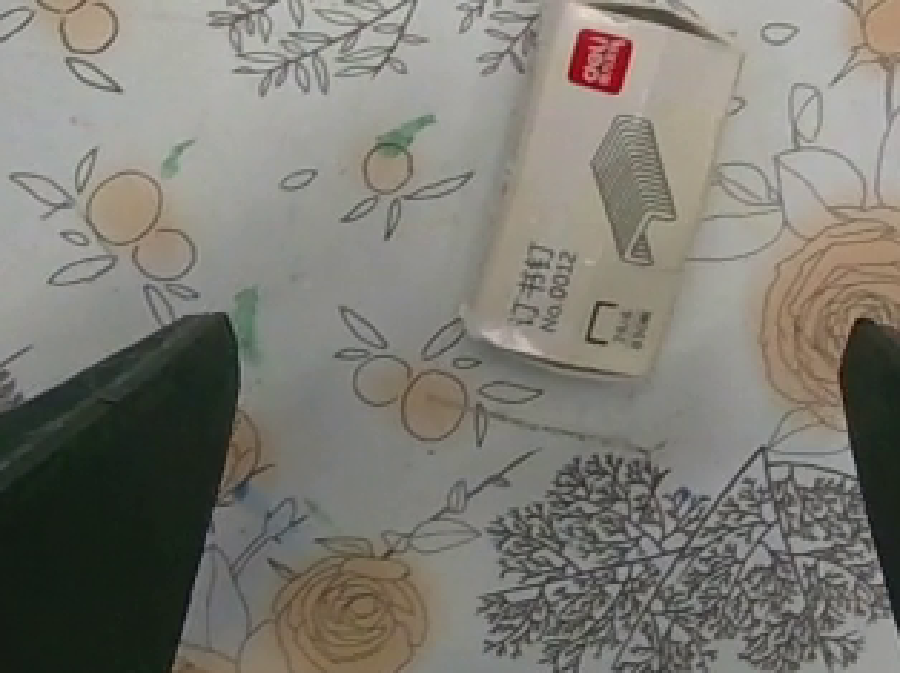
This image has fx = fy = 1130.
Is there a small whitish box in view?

Yes.

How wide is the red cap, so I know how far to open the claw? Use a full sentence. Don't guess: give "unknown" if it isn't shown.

unknown

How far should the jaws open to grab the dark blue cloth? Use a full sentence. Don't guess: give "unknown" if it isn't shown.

unknown

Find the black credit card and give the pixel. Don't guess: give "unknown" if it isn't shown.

unknown

